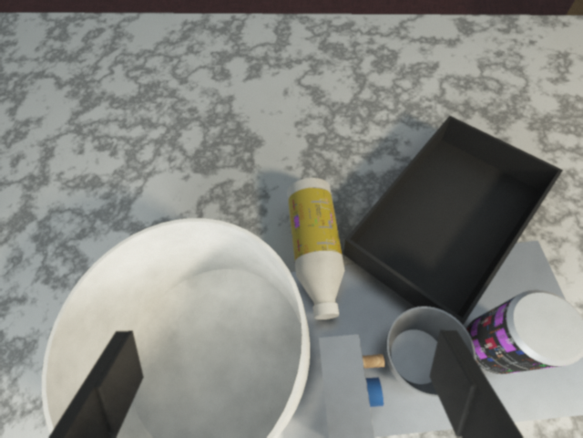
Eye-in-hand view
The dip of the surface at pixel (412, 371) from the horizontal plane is 0°.
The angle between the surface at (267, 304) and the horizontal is 0°.
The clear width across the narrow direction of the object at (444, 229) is 153mm.
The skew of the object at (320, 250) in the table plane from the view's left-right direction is 84°.
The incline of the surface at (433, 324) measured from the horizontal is 76°.
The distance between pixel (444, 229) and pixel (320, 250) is 187mm.
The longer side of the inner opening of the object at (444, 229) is 245mm.
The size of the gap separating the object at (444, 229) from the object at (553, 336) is 12mm.
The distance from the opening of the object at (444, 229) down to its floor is 48mm.
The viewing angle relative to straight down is 28°.
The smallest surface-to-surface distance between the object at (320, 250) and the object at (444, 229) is 5mm.
